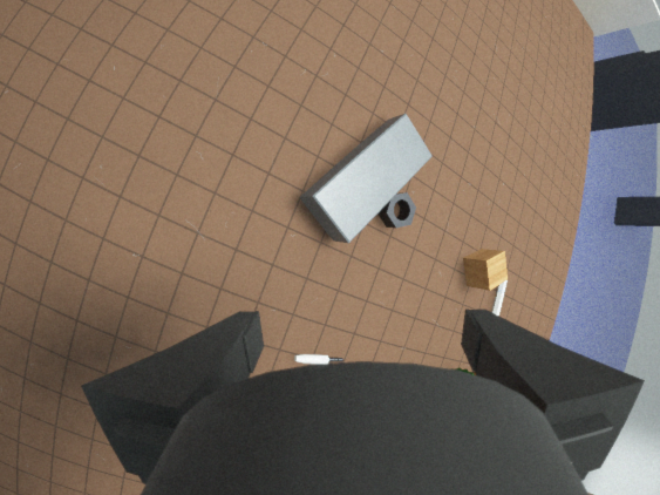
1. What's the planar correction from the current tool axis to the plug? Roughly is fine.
3 cm to the left, 9 cm down.
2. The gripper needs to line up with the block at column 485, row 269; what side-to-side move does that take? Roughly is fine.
11 cm to the right.
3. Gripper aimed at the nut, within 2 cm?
Nope.
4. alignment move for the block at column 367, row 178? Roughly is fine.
0 cm to the right, 3 cm up.
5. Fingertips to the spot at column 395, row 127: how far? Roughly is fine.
18 cm.
